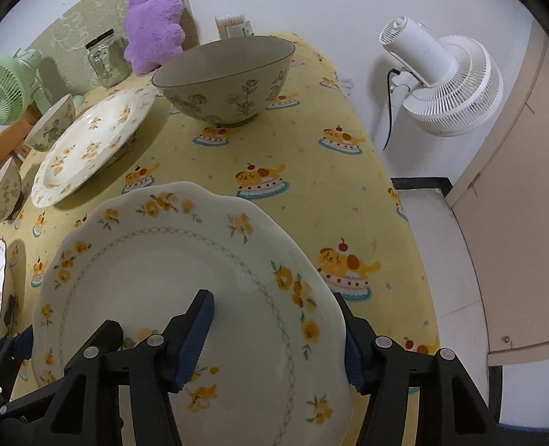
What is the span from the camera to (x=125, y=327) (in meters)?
0.112

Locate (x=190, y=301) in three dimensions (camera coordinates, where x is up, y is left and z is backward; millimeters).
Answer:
(-44, 48, -118)

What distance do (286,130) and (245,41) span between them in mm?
115

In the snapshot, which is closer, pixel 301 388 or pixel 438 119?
pixel 301 388

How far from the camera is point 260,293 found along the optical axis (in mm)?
110

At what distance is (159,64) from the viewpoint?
1.111ft

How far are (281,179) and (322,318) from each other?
0.108 meters

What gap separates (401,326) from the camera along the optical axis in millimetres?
109

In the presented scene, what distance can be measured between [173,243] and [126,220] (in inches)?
1.55

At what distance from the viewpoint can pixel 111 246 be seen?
0.417 feet

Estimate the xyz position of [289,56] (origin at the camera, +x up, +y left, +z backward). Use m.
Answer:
(0.126, -0.012, -0.139)

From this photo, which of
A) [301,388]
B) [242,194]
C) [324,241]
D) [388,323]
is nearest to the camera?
[301,388]

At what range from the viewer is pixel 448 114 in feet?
0.996

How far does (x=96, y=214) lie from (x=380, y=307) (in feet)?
0.627

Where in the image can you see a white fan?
(446, 79)

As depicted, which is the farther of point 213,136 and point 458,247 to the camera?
point 458,247

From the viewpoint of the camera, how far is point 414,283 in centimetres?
12.1

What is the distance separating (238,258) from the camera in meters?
0.117
